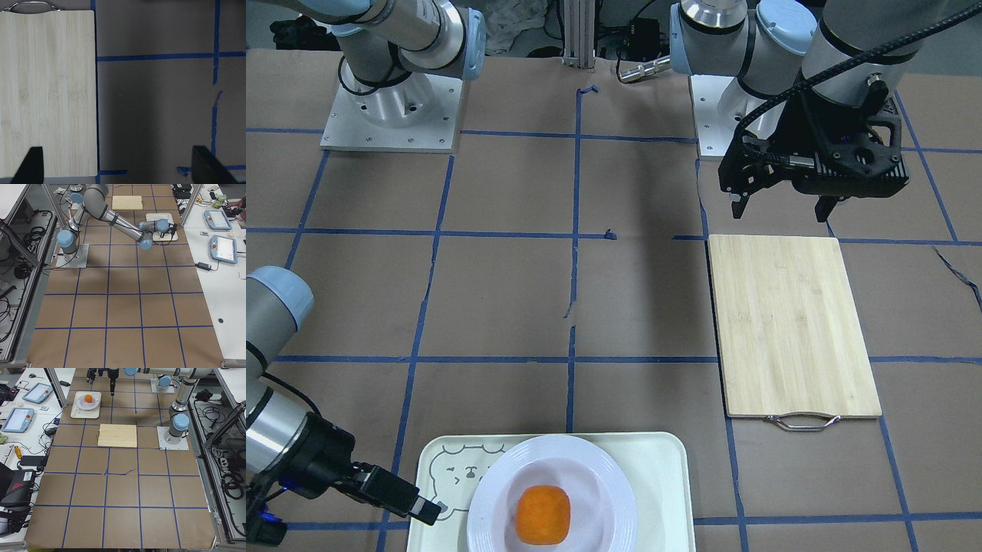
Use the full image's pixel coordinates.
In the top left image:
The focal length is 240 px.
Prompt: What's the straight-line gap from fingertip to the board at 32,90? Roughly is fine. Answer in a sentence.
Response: The board at 32,90 is 34 cm away.

